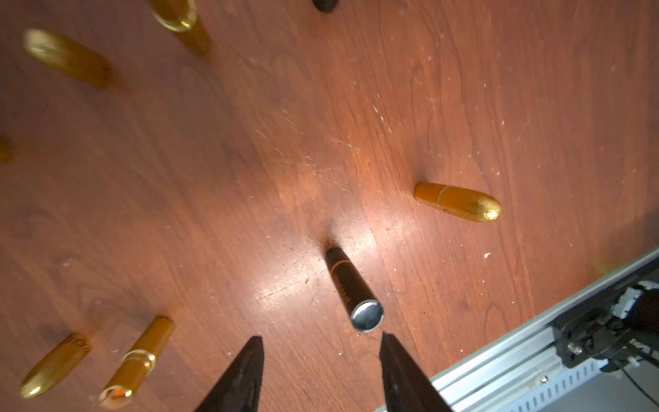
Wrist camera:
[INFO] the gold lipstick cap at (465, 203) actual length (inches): 3
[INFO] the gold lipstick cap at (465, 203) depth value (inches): 6
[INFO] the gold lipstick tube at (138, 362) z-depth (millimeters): 152
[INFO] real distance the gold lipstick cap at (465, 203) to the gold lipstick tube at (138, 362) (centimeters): 24
